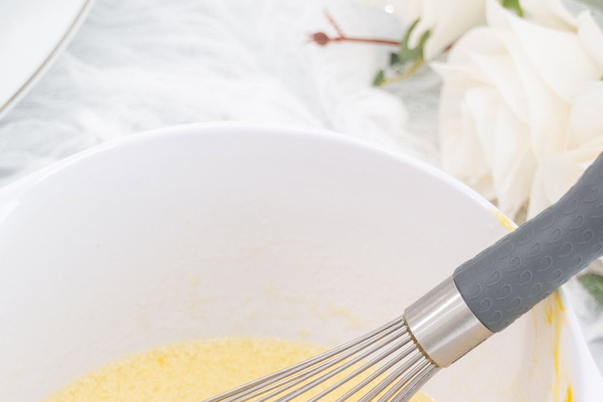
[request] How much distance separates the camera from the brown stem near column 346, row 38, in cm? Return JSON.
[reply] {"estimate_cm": 71.3}
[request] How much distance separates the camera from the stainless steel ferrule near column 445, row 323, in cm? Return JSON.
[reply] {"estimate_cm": 47.8}
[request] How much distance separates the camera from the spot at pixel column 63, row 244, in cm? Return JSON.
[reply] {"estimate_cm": 54.6}
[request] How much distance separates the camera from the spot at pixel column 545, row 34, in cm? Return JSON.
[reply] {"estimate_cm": 61.9}
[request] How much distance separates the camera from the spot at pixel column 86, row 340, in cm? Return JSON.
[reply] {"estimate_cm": 58.3}
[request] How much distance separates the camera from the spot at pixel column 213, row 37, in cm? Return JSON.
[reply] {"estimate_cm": 71.7}
